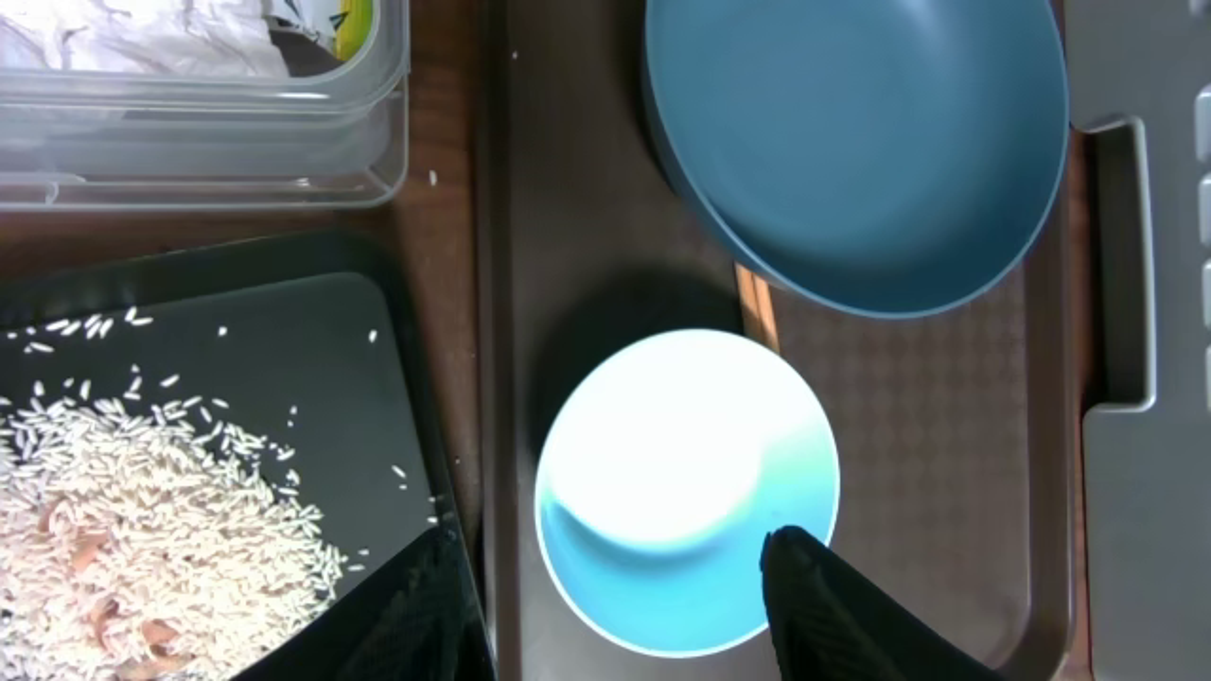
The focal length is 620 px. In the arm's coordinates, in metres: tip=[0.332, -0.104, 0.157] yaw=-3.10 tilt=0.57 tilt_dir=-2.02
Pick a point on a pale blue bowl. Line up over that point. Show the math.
Pale blue bowl: pixel (684, 481)
Going straight down, the gripper lands at: (492, 437)
Offset right in the picture ≈ 0.082 m
Offset up in the picture ≈ -0.020 m
Picture right, in the arm's axes = (cos(yaw), sin(yaw)) = (cos(-3.10), sin(-3.10)) = (-0.999, -0.042)
Picture up, in the arm's axes = (-sin(yaw), cos(yaw)) = (0.042, -0.999)
Move = offset right * picture right + offset up * picture up = 0.082 * (-0.999, -0.042) + (-0.020) * (0.042, -0.999) = (-0.083, 0.017) m
Goal = tip + move = (0.332, -0.104) + (-0.083, 0.017) = (0.249, -0.087) m
Distance to move = sqrt((-0.083)^2 + 0.017^2) = 0.085 m
Already lined up (within 0.02 m)? 0.085 >= 0.02, so no
